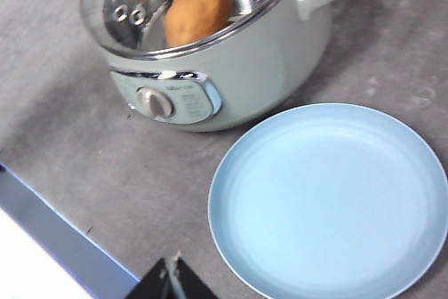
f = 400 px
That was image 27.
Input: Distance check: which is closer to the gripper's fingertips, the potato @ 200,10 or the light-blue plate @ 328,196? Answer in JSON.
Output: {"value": "light-blue plate"}
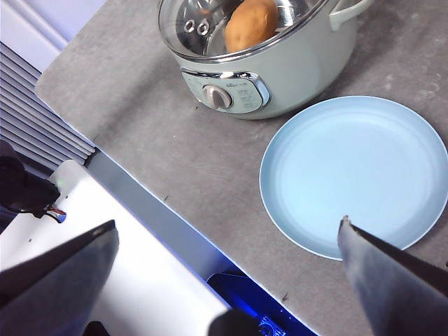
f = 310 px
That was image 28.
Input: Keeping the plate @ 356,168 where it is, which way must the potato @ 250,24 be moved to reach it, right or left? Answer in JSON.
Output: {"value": "right"}
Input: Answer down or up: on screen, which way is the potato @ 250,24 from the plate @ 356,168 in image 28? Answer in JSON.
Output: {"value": "up"}
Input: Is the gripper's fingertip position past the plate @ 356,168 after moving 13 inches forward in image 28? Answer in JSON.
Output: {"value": true}
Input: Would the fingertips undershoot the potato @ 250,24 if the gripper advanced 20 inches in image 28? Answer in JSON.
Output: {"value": false}
